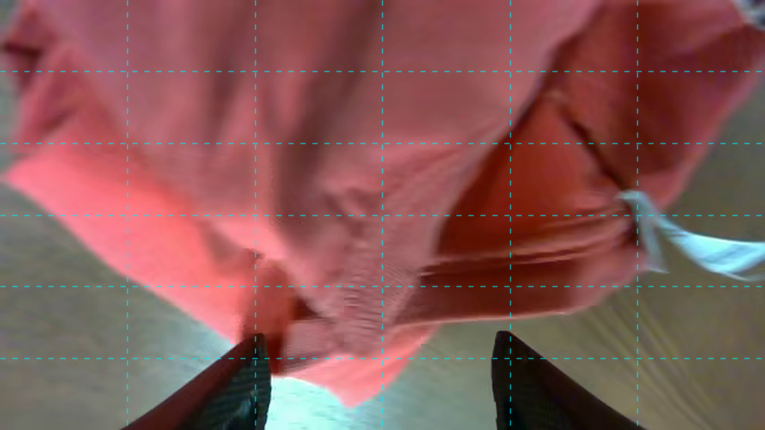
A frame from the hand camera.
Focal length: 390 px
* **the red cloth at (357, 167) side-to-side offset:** Left 0.5 cm
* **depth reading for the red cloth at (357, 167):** 9.7 cm
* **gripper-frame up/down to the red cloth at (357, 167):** Up 4.0 cm
